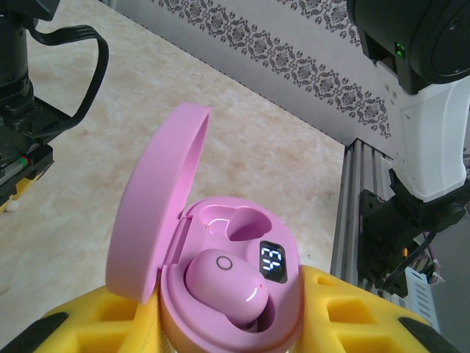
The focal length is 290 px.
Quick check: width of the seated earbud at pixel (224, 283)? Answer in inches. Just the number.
0.5

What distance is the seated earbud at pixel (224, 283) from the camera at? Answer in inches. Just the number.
2.6

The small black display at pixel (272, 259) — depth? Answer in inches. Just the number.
3.3

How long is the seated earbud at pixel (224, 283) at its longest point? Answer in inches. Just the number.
0.8

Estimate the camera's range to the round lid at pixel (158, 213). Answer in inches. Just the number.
2.3

